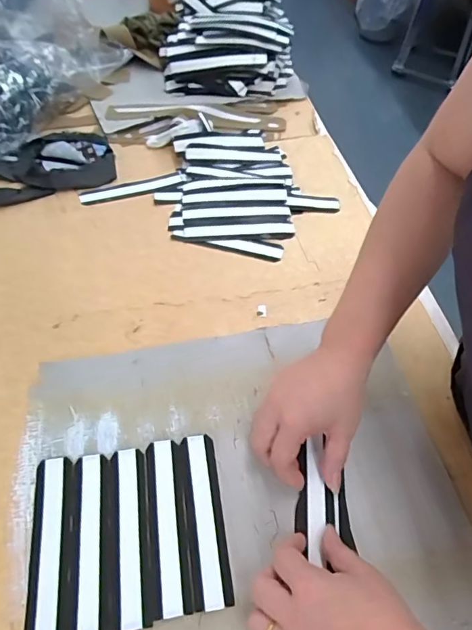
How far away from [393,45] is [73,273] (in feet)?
8.47

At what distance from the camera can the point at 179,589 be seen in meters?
0.36

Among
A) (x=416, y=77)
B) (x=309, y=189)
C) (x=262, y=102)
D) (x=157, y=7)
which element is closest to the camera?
(x=309, y=189)

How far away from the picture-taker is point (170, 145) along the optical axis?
2.275 ft

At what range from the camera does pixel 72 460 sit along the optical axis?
16.49 inches

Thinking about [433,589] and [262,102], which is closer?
[433,589]

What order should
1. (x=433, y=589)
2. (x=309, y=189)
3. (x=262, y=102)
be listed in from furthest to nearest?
(x=262, y=102)
(x=309, y=189)
(x=433, y=589)

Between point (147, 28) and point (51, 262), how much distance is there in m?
0.56

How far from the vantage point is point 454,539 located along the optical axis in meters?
0.38

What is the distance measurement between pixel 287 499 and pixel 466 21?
264.4 cm

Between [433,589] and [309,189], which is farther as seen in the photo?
[309,189]

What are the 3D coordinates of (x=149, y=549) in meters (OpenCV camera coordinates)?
(-0.071, 0.195, 0.378)

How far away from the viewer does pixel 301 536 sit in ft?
1.21

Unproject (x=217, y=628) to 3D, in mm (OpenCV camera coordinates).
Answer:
(-14, 238, 342)

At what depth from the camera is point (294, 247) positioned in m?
0.58

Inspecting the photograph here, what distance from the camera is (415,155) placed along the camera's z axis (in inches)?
14.46

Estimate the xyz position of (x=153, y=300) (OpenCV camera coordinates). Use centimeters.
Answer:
(-9.3, -1.7, 52.5)

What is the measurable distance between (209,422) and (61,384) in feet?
0.50

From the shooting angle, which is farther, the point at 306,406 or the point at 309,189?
the point at 309,189

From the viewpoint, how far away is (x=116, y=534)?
0.38 m

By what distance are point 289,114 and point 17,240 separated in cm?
47.1

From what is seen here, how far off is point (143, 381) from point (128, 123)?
1.489 ft

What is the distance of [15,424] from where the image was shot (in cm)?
43.7
